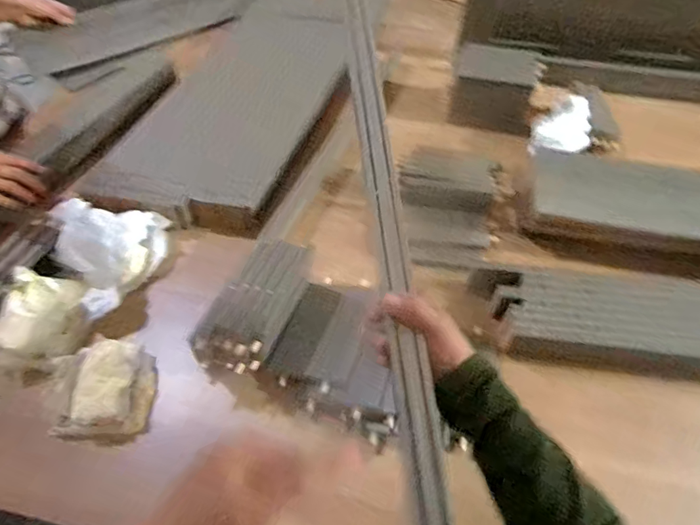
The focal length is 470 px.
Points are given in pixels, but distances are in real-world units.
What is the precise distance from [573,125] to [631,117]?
391mm

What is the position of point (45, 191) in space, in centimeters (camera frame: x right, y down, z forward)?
(-51.9, -12.1, 79.9)

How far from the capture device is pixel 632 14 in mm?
1098

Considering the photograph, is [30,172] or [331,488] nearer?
[331,488]

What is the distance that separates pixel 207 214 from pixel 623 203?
0.743 meters

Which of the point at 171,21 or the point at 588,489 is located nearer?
the point at 588,489

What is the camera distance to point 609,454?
0.705m

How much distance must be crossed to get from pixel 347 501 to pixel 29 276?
508 mm

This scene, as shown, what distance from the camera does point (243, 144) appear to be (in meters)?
0.887

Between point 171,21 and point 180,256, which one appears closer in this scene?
point 180,256

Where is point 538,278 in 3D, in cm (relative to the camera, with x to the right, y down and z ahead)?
(28.2, 2.4, 69.3)

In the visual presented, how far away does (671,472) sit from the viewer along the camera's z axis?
66.3cm

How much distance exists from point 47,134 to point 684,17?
139.2 cm

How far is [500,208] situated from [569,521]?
55.3 cm

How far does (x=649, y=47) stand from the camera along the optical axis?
1131 mm

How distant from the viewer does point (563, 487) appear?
13.82 inches

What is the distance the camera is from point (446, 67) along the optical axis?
1080mm

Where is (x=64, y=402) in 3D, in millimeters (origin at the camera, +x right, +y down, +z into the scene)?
(-364, 179, 597)

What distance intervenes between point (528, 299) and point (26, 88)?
3.396ft

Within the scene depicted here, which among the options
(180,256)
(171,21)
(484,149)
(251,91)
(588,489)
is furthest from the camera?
(171,21)

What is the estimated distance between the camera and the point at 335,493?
1.764 feet

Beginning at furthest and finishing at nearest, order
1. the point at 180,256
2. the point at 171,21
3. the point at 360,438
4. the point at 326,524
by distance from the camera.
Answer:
1. the point at 171,21
2. the point at 180,256
3. the point at 360,438
4. the point at 326,524

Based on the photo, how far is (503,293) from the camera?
683 millimetres
